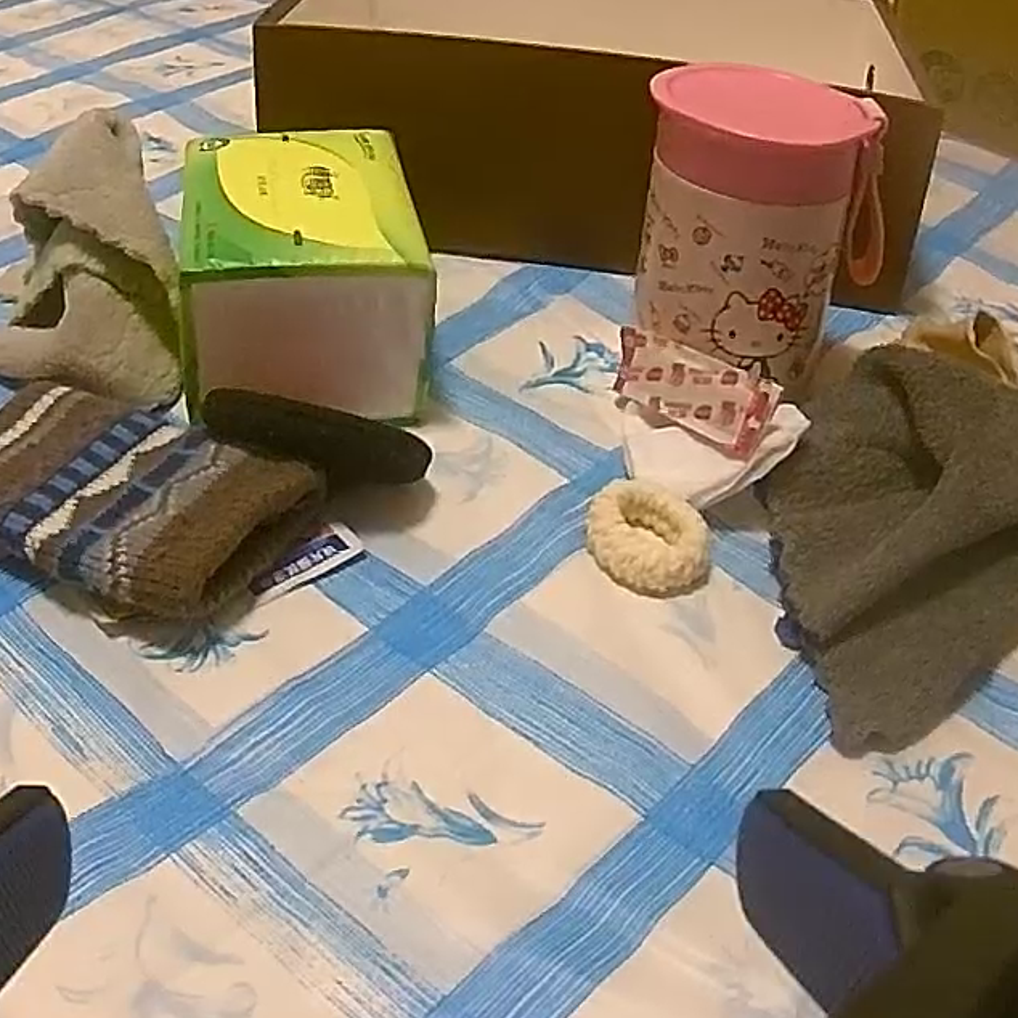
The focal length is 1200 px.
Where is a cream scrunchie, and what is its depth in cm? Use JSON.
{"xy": [651, 537], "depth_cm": 44.6}
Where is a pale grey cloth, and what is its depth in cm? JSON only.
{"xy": [89, 268], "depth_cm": 48.9}
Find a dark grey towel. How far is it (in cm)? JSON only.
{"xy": [928, 525], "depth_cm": 38.0}
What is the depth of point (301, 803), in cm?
35.2
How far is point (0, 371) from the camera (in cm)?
51.3
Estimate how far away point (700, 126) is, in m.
0.433
